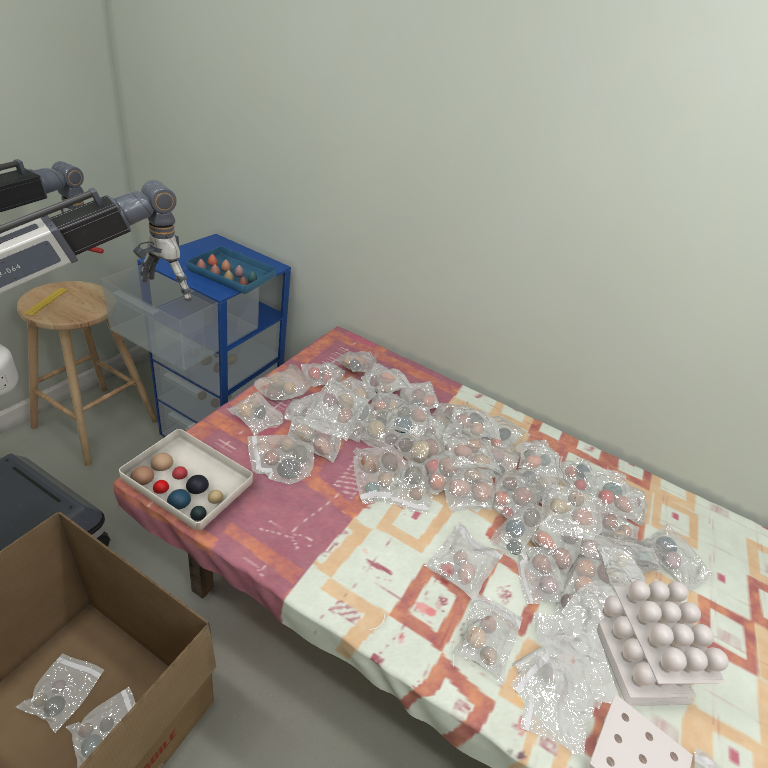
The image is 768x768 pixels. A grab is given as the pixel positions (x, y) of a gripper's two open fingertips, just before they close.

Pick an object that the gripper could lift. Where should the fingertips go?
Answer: [[462, 630], [486, 651]]

